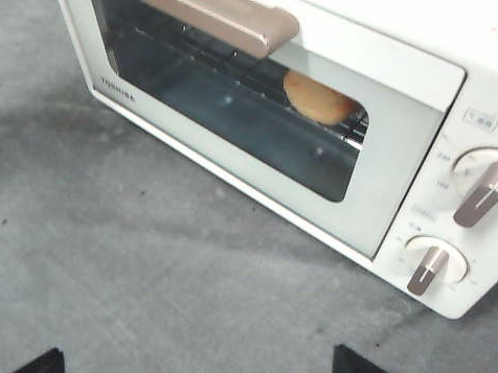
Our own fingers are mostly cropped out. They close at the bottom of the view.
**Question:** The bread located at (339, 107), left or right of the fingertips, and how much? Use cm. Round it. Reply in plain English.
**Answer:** 9 centimeters right, approximately.

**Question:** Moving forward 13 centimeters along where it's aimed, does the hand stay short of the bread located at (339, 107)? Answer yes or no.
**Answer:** Yes

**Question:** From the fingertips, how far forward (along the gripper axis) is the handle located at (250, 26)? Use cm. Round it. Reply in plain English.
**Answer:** Close to 14 centimeters.

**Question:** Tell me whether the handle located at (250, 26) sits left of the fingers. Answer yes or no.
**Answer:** No

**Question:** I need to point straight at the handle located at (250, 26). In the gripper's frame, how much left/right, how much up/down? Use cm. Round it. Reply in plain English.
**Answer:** Move the gripper 2 centimeters right and 9 centimeters up.

